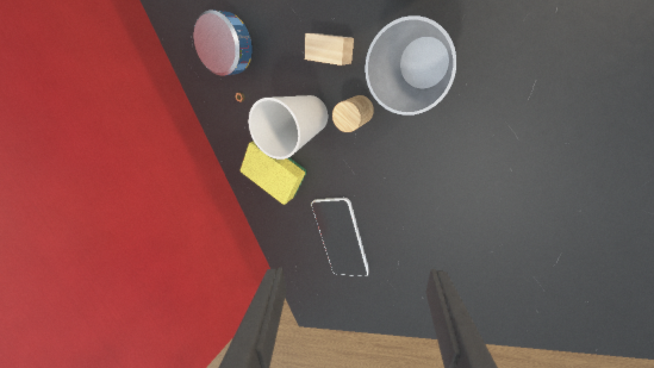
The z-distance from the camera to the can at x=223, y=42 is 17.5 in.
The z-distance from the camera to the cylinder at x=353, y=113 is 14.9 in.
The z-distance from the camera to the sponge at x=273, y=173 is 19.7 in.
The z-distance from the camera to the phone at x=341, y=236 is 20.5 in.
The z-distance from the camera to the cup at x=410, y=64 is 14.5 in.
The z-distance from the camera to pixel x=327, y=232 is 21.0 in.
